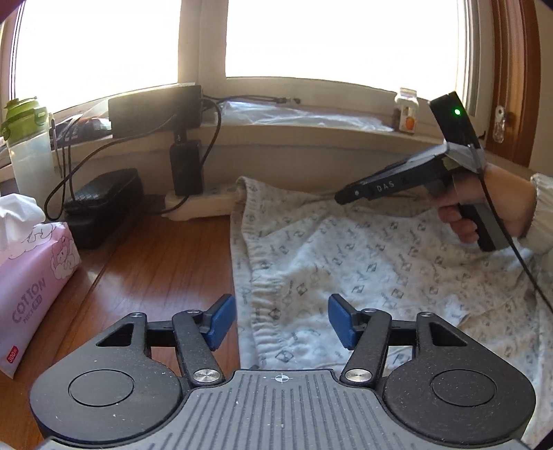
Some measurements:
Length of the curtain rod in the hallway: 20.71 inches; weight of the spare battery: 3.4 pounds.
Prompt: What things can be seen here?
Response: Grey cloth, wooden surface, gripper, hand holding a dark device, black boxy objects, cords, pink patterned box, green-lidded container, small bottle, windows

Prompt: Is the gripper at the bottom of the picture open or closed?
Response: The gripper is open, with a gap between its two blue-tipped fingers.

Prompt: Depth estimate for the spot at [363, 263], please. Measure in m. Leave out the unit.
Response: 0.246

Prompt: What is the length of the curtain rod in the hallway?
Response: The curtain rod in the hallway is 20.71 inches long.

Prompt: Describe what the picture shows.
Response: A gripper with blue-tipped fingers faces a grey cloth on a brown wooden surface, while a hand on the right holds a dark handheld device and bright windows light the scene from behind.

